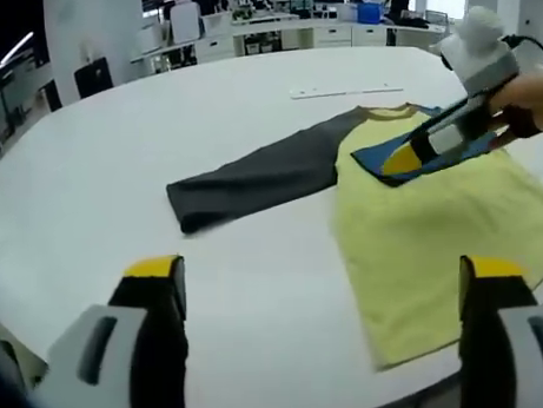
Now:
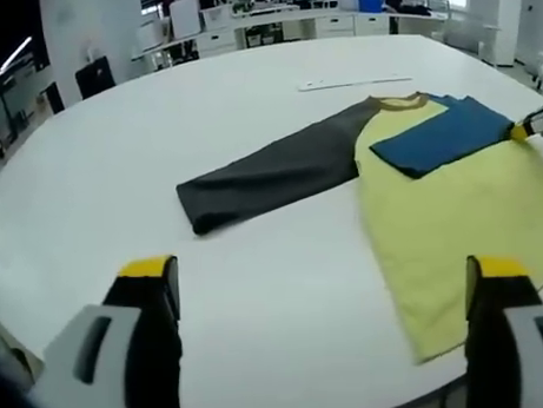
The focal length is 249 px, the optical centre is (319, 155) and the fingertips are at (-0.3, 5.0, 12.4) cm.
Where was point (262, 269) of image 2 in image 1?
[244, 268]
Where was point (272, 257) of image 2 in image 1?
[254, 257]
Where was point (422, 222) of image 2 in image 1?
[397, 229]
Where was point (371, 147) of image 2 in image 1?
[352, 154]
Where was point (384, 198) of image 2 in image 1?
[359, 205]
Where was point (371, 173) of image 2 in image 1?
[349, 180]
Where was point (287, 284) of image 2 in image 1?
[266, 284]
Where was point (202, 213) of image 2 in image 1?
[190, 212]
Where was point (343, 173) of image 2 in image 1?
[325, 179]
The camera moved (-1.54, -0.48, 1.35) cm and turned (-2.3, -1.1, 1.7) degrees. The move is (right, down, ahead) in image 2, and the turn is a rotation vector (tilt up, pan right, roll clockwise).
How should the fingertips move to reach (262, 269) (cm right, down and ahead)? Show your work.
Match in image 1: (244, 268)
Lens distortion: too large to triangulate
Estimated depth ≈ 22.4 cm
Right of the camera ≈ -5.8 cm
Down from the camera ≈ 11.3 cm
Offset = (right, down, depth) - fingertips = (-5.8, 11.3, 22.4) - (-0.3, 5.0, 12.4) = (-5.5, 6.3, 10.0) cm
Would closing now pinch that exact spot? no
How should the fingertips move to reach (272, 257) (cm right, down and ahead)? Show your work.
Match in image 1: (254, 257)
Lens distortion: small
Without the rotation = (254, 257) rotated by (2.3, 1.1, -1.7) degrees = (263, 247)
Parallax in y = 247 - 257 = -10 px
Pixels from centre = 247 - 155 = 92 px
Depth = (focal length * move down - pixels from centre * move ahead) / parallax = (249 * (-0.48) - 92 * 1.35) / (-10) = (-119.52 - 124.2) / (-10) = -243.72 / (-10) = 24.4 cm
Right of the camera ≈ -5.0 cm
Down from the camera ≈ 10.8 cm
Offset = (right, down, depth) - fingertips = (-5.0, 10.8, 24.4) - (-0.3, 5.0, 12.4) = (-4.7, 5.8, 12.0) cm
Would closing now pinch that exact spot? no
